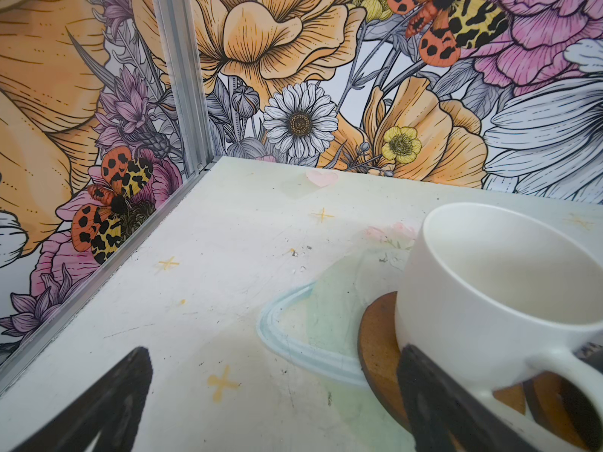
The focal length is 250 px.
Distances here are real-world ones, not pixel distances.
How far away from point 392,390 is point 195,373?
0.139 meters

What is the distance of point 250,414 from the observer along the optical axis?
6.71 inches

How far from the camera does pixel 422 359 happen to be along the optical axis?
8.9 cm

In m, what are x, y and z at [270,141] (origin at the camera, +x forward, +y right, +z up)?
(0.450, -0.058, 0.143)

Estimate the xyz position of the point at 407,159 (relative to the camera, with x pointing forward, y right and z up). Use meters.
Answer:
(0.429, 0.170, 0.101)

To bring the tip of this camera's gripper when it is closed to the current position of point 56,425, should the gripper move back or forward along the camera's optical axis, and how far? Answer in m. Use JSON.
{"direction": "back", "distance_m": 0.039}

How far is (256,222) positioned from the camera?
31.6 cm

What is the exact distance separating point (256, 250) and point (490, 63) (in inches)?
14.45

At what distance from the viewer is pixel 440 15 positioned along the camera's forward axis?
0.319 metres

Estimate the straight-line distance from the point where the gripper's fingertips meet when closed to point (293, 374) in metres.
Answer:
0.110

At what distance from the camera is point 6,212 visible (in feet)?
0.640

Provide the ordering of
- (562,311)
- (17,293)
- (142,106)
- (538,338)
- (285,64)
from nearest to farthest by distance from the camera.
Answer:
(538,338) → (562,311) → (17,293) → (142,106) → (285,64)

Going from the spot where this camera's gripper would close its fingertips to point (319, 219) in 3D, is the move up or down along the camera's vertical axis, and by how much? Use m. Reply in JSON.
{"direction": "up", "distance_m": 0.056}

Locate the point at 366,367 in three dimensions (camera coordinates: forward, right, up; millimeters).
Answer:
(191, 46, -95)

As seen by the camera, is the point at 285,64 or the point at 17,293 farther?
the point at 285,64

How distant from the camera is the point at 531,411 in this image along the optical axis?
0.621 ft

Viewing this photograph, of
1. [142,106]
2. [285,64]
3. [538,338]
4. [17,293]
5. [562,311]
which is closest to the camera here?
[538,338]

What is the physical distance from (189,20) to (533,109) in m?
0.488

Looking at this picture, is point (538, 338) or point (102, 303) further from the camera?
point (102, 303)

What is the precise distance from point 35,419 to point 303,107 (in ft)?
1.411

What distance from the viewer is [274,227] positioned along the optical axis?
31.2 cm

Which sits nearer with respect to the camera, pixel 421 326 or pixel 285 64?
pixel 421 326

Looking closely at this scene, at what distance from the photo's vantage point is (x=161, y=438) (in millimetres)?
155

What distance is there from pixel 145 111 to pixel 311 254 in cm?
29.4

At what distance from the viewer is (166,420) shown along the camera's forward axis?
16.2 centimetres

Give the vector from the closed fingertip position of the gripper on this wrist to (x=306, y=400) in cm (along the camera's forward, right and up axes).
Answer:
(8.4, 1.2, -6.5)

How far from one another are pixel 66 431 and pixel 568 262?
0.705 ft
